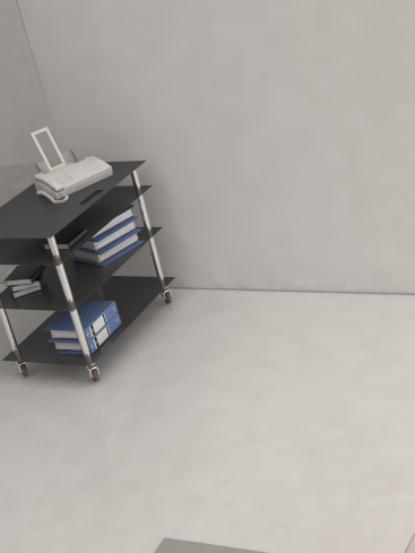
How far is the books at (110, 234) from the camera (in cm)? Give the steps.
Endpoints: (79, 248), (137, 219)
Physical size: about 35.4 cm
Apparent size = sqrt((137 - 79)^2 + (248 - 219)^2) = 65 px
Focal length: about 1000 px
Depth = focal length * physical size / apparent size = 1000 * 35.4 / 65 = 544.6 cm
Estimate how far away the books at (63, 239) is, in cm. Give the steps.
Endpoints: (45, 239), (85, 237)
Physical size: about 20.4 cm
Apparent size = sqrt((85 - 45)^2 + (239 - 237)^2) = 40 px
Depth = focal length * physical size / apparent size = 1000 * 20.4 / 40 = 510.0 cm
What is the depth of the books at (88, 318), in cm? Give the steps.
Endpoints: (46, 330), (116, 304)
Physical size: about 39.9 cm
Apparent size = sqrt((116 - 46)^2 + (330 - 304)^2) = 75 px
Depth = focal length * physical size / apparent size = 1000 * 39.9 / 75 = 532.0 cm
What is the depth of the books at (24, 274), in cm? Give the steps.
Endpoints: (5, 279), (43, 274)
Physical size: about 20.1 cm
Apparent size = sqrt((43 - 5)^2 + (279 - 274)^2) = 38 px
Depth = focal length * physical size / apparent size = 1000 * 20.1 / 38 = 528.9 cm
